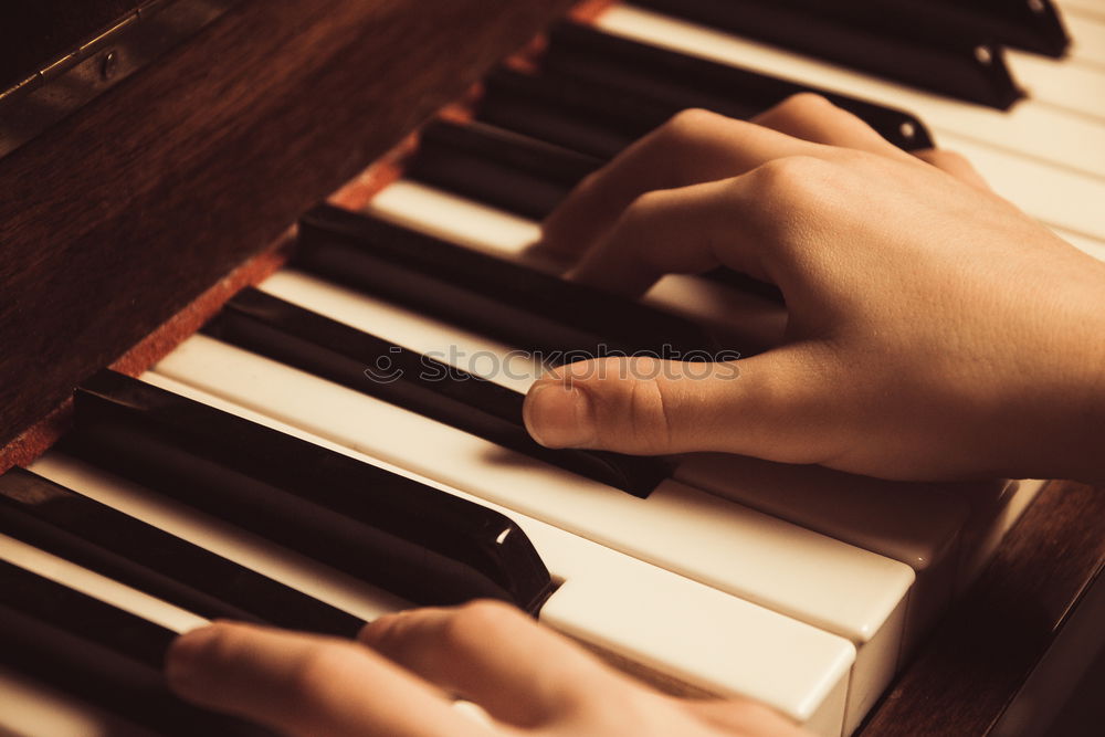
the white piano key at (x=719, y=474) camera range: 36.6 cm.
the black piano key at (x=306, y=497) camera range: 35.7 cm.
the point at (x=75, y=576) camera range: 34.7 cm.
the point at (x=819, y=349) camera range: 35.6 cm.
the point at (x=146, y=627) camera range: 33.1 cm.
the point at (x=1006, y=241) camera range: 37.1 cm.
